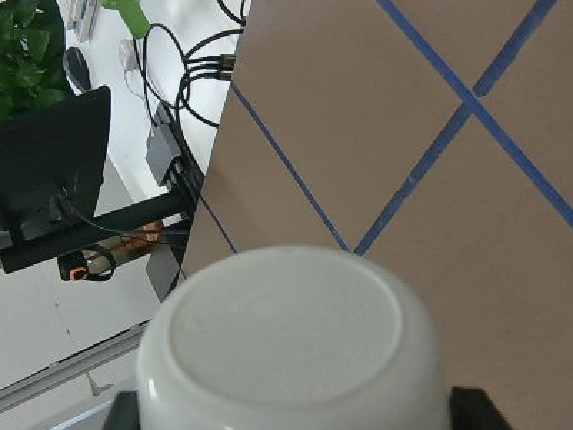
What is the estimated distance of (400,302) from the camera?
0.135 m

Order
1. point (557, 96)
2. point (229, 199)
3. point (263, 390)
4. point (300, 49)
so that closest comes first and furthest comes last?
point (263, 390)
point (557, 96)
point (300, 49)
point (229, 199)

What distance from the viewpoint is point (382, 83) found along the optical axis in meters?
0.510

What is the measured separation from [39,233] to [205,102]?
0.413 m

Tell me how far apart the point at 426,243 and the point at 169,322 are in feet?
1.404

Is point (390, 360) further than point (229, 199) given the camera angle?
No

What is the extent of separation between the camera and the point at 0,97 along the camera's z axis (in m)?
2.624

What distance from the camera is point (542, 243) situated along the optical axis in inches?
17.31

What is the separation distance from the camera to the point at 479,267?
0.498 meters

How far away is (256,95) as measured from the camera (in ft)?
2.231

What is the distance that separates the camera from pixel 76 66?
55.19 inches

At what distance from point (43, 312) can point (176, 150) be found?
4.963 ft

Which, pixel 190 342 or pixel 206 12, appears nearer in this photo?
pixel 190 342

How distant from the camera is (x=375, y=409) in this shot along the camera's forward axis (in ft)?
0.380

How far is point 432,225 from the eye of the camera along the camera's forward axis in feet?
1.716

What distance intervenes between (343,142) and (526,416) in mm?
259

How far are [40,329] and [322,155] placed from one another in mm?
1969

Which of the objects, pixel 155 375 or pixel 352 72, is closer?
pixel 155 375

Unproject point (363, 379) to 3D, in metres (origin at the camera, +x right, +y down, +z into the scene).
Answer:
(0.013, 0.029, 0.120)

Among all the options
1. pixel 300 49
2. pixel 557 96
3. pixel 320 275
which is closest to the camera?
pixel 320 275

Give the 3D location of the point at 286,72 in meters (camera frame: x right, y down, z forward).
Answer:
(0.000, -0.134, 0.617)

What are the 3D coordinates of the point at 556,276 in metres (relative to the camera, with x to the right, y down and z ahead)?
(0.173, 0.039, 0.440)

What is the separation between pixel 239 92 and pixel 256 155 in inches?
2.81
